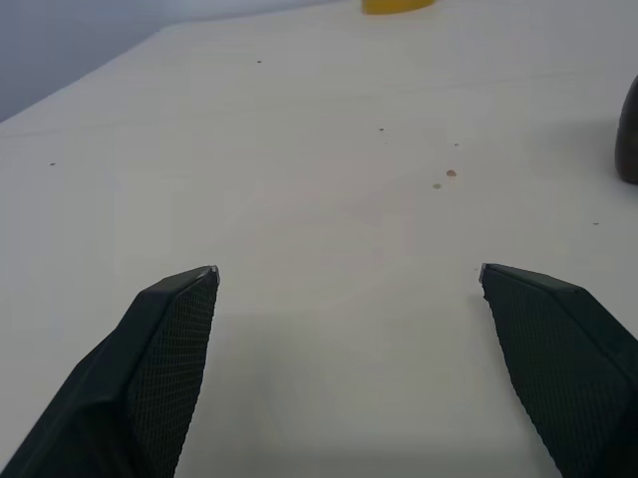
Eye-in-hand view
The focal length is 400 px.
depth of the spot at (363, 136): 0.226 m
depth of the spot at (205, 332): 0.089 m
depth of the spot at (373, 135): 0.225 m
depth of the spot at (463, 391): 0.097 m
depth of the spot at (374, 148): 0.212 m
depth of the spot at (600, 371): 0.062 m
